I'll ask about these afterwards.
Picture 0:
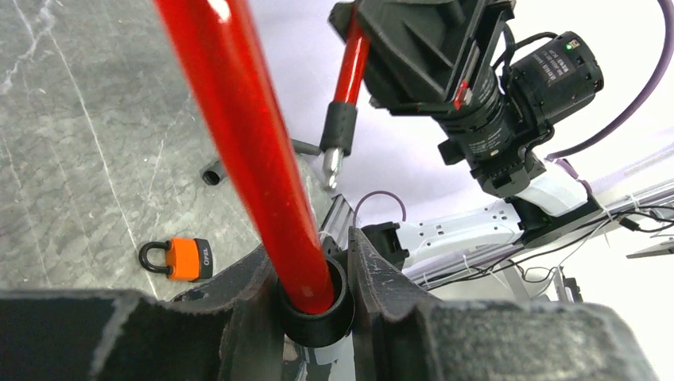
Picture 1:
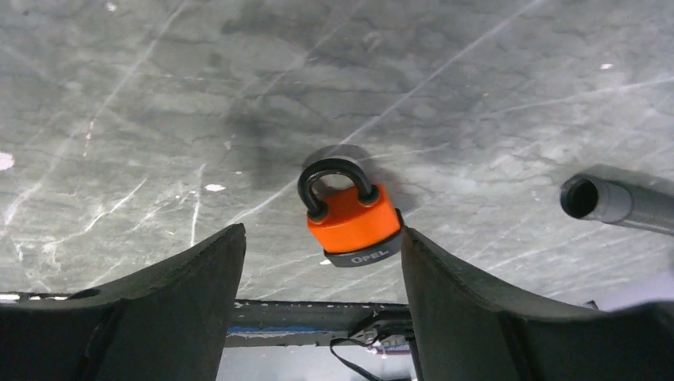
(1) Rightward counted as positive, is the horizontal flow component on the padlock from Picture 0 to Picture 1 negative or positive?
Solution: Positive
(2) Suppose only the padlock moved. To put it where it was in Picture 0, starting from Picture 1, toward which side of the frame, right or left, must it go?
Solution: Left
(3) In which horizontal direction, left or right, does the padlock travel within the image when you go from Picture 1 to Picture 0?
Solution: Left
